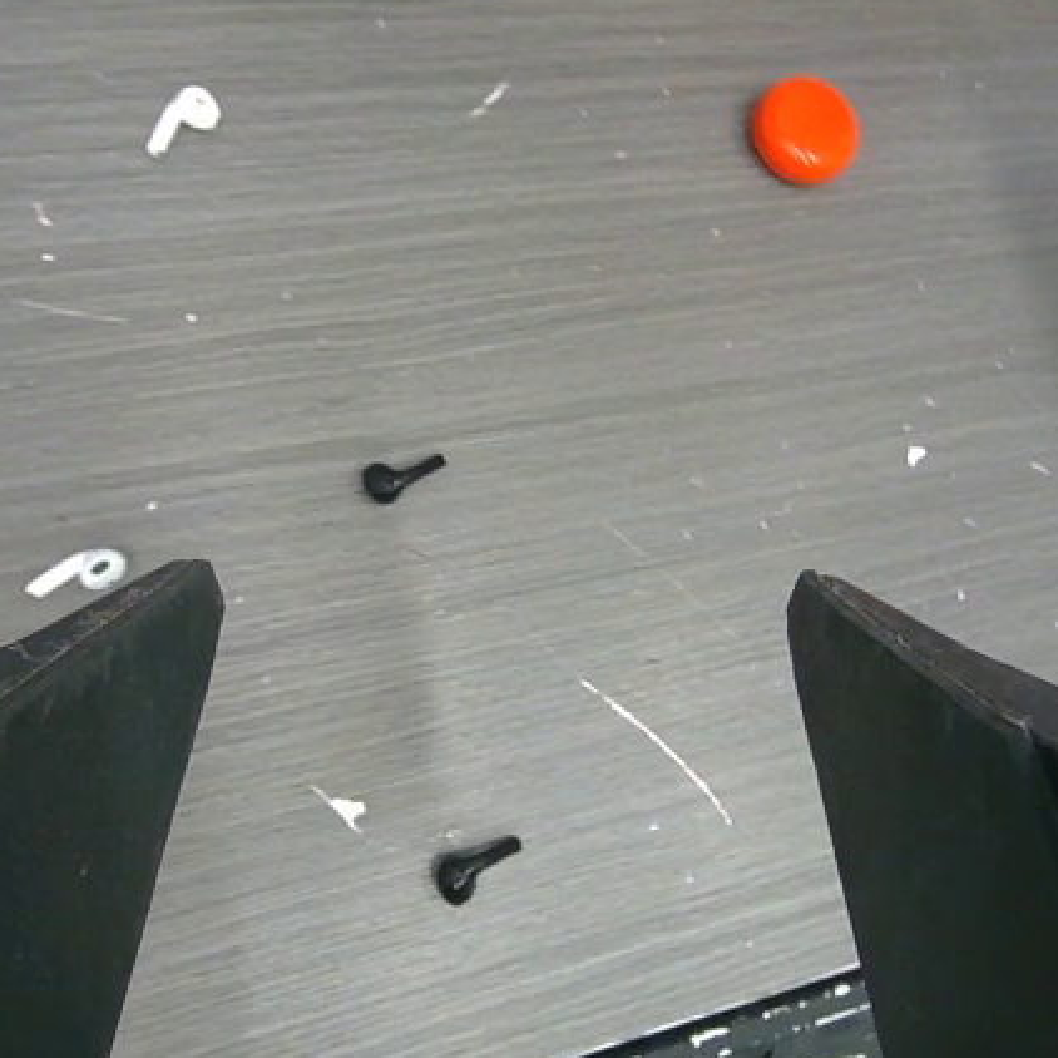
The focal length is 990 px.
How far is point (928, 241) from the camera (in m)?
0.457
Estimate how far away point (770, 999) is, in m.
0.360
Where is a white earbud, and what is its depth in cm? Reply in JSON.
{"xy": [194, 106], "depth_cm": 38.1}
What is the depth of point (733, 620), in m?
0.391
